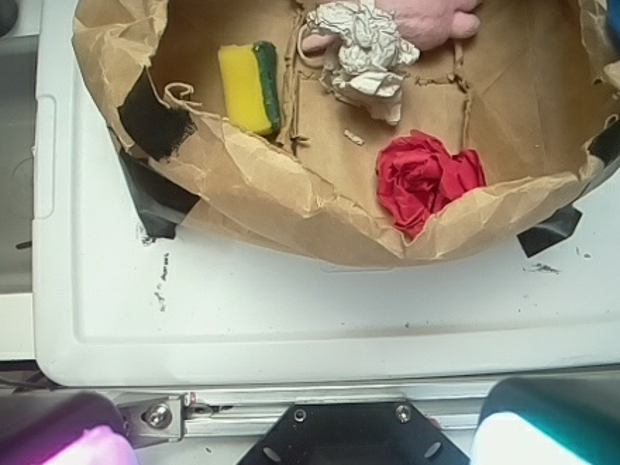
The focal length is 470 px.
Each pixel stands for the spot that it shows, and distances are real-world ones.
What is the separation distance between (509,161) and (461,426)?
0.529 ft

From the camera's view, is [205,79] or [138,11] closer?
[138,11]

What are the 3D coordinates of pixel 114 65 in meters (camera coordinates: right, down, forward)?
(-0.079, -0.068, 0.187)

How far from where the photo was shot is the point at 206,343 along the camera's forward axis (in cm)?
27.9

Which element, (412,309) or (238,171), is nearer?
(238,171)

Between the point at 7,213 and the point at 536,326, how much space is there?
1.152ft

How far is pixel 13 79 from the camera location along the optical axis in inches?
12.39

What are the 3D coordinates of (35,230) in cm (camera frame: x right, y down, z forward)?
(-17.5, -0.2, 28.7)

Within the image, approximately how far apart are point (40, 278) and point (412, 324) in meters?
0.234

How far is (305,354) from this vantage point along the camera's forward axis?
0.276m

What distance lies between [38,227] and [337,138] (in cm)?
19.7

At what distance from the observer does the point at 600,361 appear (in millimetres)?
273

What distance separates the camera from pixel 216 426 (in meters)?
0.273

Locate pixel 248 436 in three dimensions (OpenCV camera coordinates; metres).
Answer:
(-0.037, 0.122, 0.272)

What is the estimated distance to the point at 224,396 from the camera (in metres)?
0.275

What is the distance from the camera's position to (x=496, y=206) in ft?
0.592

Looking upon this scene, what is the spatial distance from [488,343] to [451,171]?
0.341 feet

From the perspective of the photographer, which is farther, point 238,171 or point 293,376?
point 293,376

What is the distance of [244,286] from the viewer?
0.283 m

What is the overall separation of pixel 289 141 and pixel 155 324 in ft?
0.453

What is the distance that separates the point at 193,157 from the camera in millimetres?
182
